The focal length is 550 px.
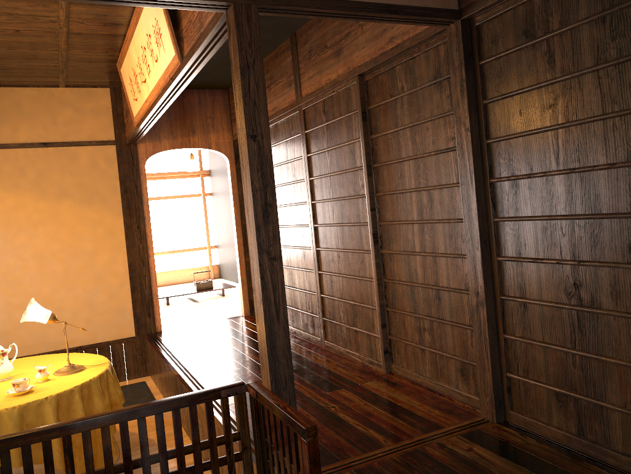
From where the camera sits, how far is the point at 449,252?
3040 mm

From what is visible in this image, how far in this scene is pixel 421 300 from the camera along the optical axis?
10.9 feet

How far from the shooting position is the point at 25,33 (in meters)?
3.95

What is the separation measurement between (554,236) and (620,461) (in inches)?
36.5

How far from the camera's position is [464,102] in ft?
8.89

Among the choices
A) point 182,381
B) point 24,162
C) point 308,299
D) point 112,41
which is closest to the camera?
point 182,381

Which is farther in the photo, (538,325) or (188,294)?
(188,294)

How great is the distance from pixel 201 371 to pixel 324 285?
1.17 m

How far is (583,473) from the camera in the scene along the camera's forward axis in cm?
217

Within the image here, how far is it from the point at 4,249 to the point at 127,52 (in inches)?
93.3

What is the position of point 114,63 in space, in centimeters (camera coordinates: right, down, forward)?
(-179, -140, 489)

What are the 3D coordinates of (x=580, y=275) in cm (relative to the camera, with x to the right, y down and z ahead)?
(111, 23, 228)

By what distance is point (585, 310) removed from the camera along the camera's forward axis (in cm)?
226

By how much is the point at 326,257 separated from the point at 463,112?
194 cm

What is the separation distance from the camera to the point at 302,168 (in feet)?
15.1

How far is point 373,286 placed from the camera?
3734mm

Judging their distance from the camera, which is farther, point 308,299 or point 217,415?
point 308,299

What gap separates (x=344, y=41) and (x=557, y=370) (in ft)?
8.06

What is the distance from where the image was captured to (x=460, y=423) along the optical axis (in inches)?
109

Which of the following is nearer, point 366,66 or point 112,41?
point 366,66

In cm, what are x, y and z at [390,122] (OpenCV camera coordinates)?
(47, -62, 344)

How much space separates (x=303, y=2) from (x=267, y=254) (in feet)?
3.54

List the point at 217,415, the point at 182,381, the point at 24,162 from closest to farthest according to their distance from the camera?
1. the point at 217,415
2. the point at 182,381
3. the point at 24,162
